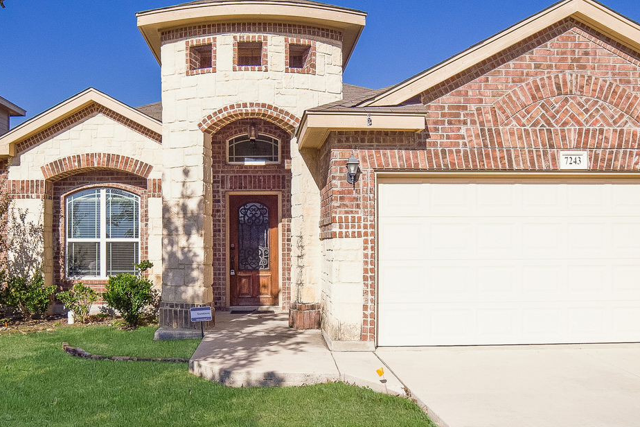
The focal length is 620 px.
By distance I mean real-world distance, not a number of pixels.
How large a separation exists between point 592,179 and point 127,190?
9.45 metres

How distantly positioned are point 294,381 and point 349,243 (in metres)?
2.06

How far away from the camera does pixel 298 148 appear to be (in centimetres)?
1044

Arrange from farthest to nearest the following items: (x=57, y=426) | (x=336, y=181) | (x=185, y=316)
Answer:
(x=185, y=316)
(x=336, y=181)
(x=57, y=426)

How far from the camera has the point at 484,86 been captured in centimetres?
863

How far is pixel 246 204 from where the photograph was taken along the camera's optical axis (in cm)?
1345

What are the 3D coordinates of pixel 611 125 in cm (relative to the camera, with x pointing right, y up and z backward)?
(424, 129, -864)

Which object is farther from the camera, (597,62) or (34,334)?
(34,334)

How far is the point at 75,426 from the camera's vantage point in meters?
6.07

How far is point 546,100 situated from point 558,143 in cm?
65

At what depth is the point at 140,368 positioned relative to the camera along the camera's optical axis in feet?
27.9

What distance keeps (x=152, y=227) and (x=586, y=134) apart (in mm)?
7873

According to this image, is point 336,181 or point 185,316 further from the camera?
point 185,316

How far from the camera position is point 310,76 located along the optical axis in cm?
1119

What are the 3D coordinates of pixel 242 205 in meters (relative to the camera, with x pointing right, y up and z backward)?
(-1.64, 0.20, -13.46)

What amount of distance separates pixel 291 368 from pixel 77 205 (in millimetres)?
8087

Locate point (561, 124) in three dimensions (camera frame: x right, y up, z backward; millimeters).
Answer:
(3485, 1288, -8628)

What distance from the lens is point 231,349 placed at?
9034 mm

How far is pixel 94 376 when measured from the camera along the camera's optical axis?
8.16m

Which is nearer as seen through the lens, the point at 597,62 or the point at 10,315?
the point at 597,62

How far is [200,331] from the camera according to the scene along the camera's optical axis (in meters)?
10.9

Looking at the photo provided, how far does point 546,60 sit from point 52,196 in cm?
1043

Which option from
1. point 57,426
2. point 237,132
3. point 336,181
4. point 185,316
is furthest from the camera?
point 237,132
